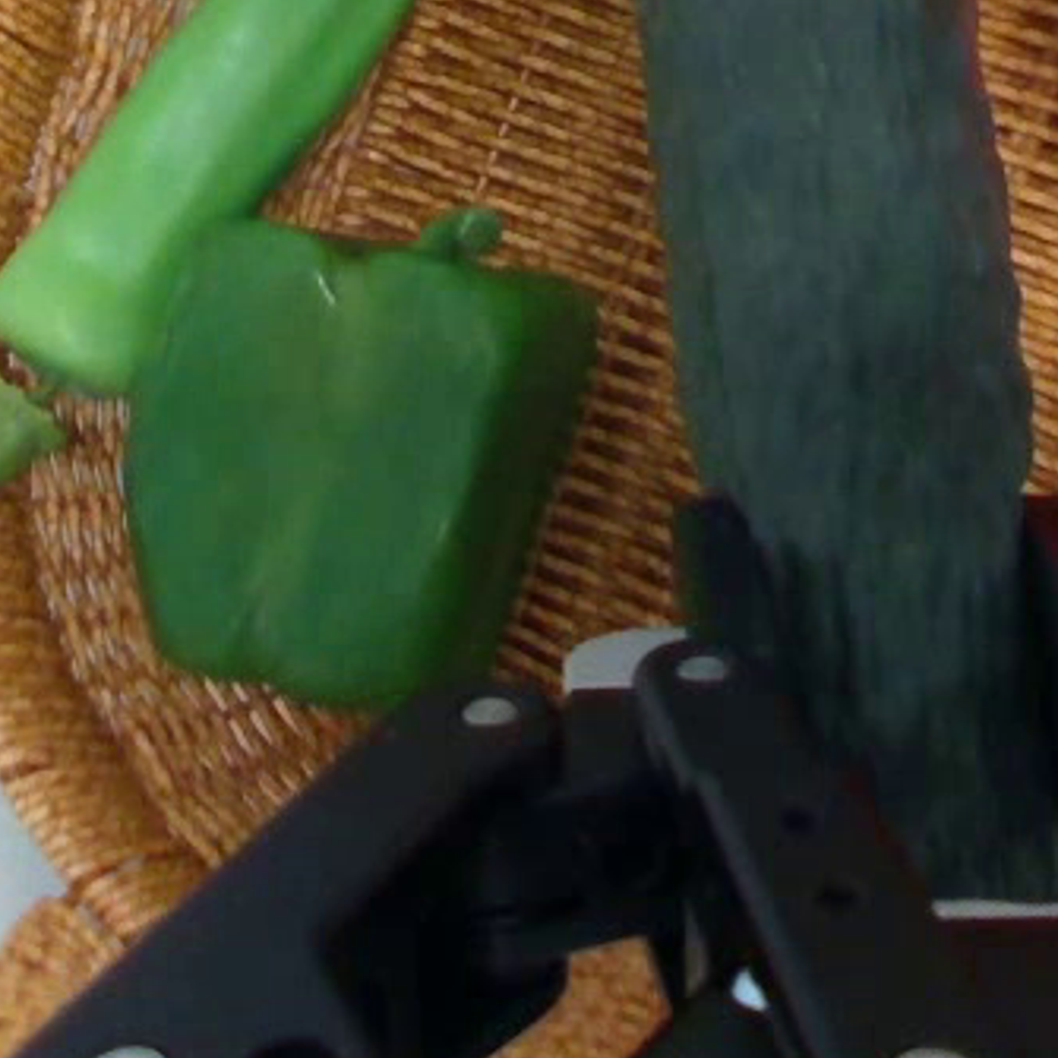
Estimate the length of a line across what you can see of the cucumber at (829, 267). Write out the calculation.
True span ~ 3.3 cm
Endpoints: (672, 288), (1010, 243)
Span in pixels = sqrt((1010 - 672)**2 + (288 - 243)**2) = 341 px
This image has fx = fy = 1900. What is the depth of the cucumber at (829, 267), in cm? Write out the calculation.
Depth = focal length * true span / span in pixels = 1900 * 3.3 / 341 = 18.4 cm
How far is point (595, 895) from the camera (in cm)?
14.5
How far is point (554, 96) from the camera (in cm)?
35.0
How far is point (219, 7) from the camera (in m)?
0.316
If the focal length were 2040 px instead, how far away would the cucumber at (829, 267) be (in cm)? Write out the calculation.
Depth = focal length * true span / span in pixels = 2040 * 3.3 / 341 = 19.7 cm
